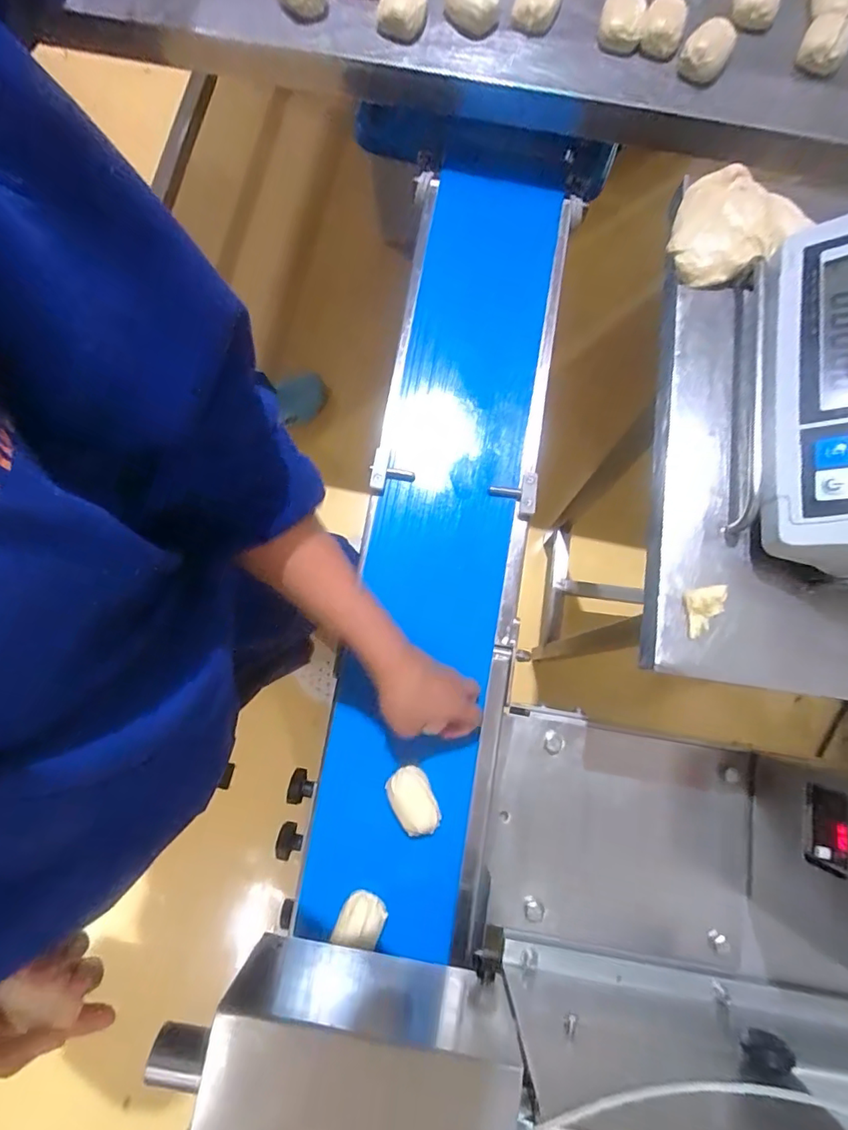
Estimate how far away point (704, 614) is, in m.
0.367
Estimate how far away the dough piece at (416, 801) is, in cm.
53.0
